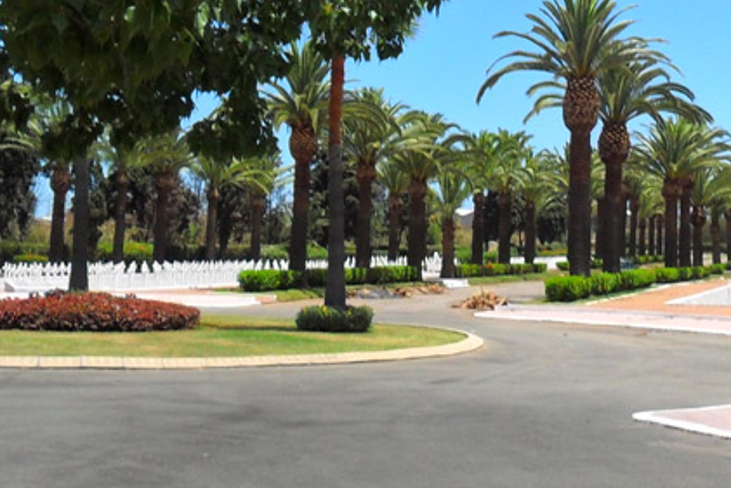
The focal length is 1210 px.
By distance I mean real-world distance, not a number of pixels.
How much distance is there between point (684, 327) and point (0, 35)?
2583 centimetres

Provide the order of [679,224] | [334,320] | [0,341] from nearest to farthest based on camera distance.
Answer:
[0,341]
[334,320]
[679,224]

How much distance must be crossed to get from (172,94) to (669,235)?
65.1 metres

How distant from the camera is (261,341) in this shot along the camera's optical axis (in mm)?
21740

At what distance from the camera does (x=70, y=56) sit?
408 centimetres

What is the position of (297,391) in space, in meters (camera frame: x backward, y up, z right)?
(-15.59, -1.83, -0.83)

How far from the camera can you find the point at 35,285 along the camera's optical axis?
44.2 meters

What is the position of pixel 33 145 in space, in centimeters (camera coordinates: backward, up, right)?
(-5332, 435, -1422)

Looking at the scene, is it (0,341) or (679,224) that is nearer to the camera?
(0,341)

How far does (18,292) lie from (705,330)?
76.7 ft

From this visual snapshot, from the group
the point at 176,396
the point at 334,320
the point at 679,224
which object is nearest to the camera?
the point at 176,396

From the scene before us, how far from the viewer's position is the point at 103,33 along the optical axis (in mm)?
4079

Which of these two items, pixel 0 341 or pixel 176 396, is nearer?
pixel 176 396

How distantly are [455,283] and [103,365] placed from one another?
34.8 meters

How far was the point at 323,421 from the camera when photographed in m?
12.9

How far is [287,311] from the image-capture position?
34739 millimetres

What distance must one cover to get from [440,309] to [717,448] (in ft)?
82.5

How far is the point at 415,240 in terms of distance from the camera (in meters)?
56.2

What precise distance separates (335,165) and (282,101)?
16.3 m

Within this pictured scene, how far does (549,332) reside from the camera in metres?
28.4

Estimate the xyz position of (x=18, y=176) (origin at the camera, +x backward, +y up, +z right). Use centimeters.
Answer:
(-6755, 380, -1879)

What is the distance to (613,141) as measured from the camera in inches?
1982
